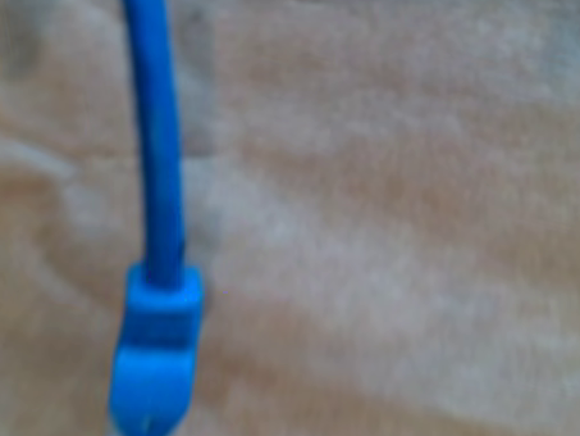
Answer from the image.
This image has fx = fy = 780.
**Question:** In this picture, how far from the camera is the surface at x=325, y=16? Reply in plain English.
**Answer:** From the lens, the surface at x=325, y=16 is about 125 millimetres away.

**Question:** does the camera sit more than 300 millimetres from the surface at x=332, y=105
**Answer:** No.

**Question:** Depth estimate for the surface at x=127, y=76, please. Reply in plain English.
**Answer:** The surface at x=127, y=76 sits 127 millimetres from the camera.

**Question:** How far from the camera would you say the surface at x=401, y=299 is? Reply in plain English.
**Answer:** Relative to the camera, the surface at x=401, y=299 sits at a depth of 140 millimetres.

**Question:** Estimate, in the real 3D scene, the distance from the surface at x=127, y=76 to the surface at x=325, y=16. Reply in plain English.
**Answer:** The distance of the surface at x=127, y=76 from the surface at x=325, y=16 is about 34 millimetres.

